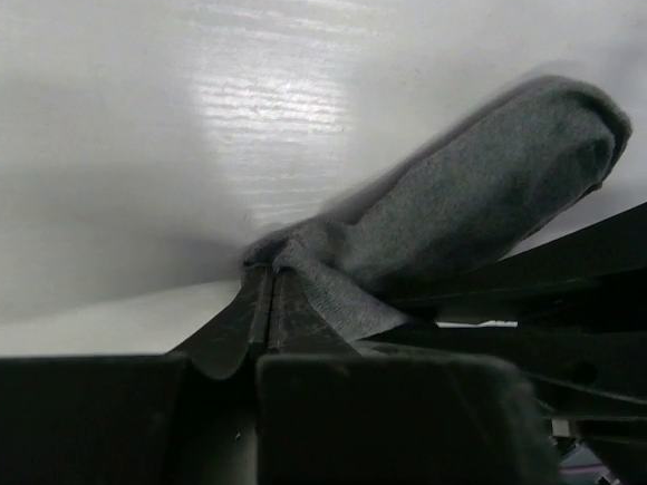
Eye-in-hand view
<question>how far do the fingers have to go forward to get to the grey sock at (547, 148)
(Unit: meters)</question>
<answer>It's 0.046 meters.</answer>
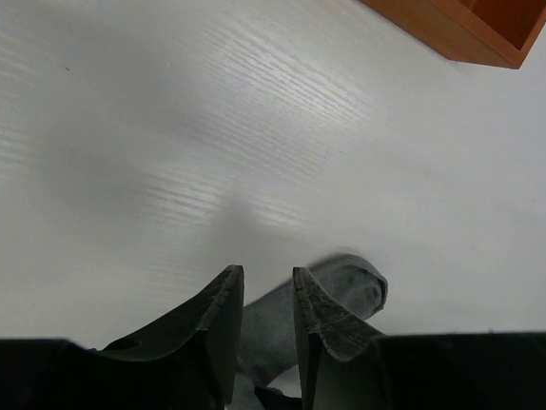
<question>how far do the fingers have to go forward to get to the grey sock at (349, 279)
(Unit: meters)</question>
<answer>It's 0.064 meters.</answer>
